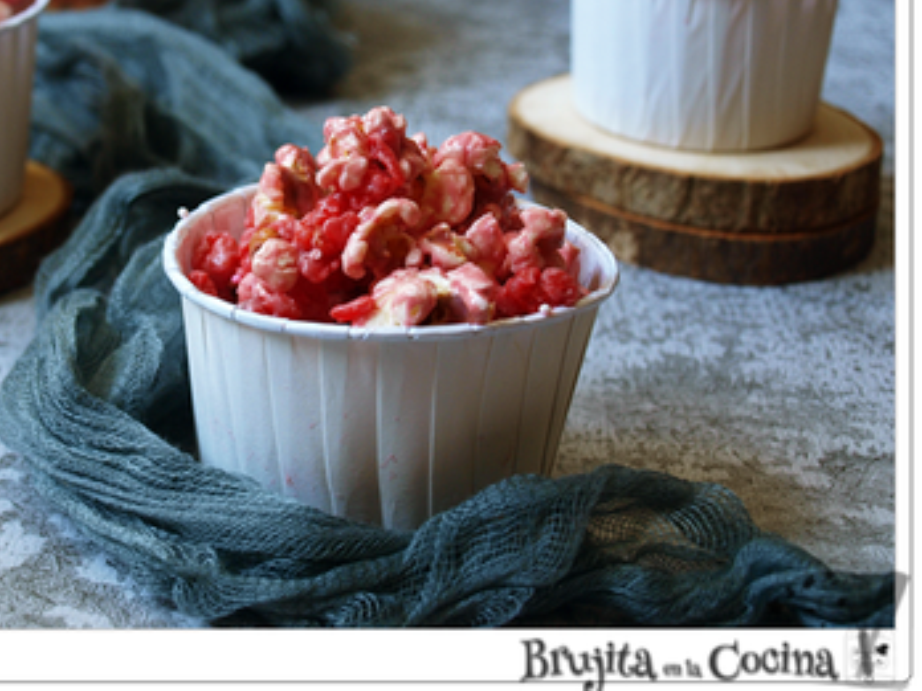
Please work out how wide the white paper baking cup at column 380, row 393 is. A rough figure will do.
7 cm

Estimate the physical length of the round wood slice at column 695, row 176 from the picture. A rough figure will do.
9 cm

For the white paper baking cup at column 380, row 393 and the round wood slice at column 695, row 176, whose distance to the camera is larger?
The round wood slice

